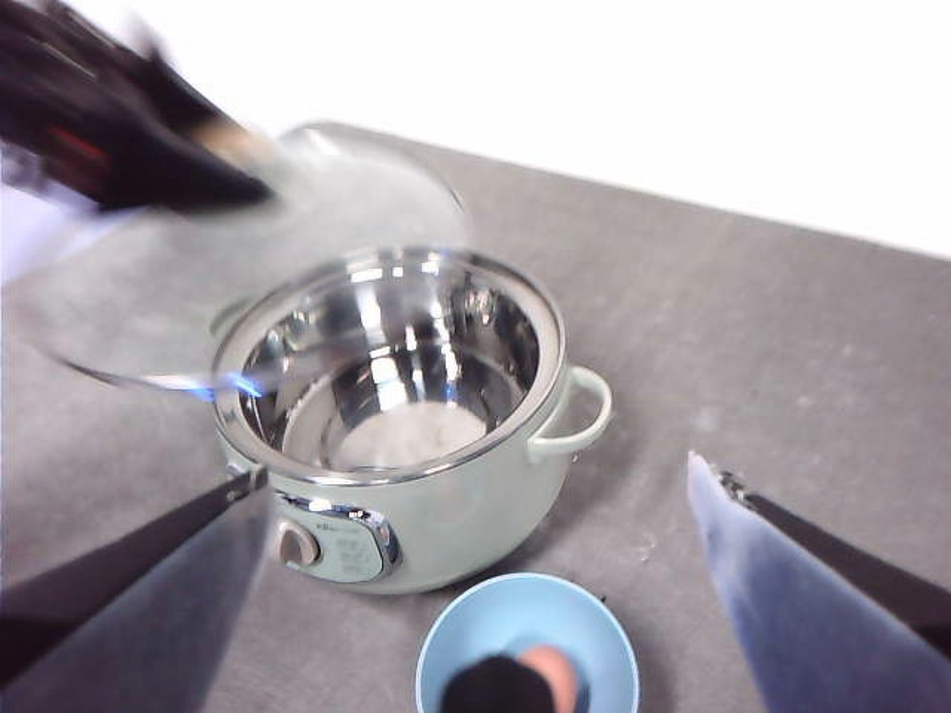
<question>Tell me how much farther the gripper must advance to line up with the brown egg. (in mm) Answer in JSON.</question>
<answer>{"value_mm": 183}</answer>
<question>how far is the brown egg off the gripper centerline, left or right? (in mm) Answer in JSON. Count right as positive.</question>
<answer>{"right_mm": 34}</answer>
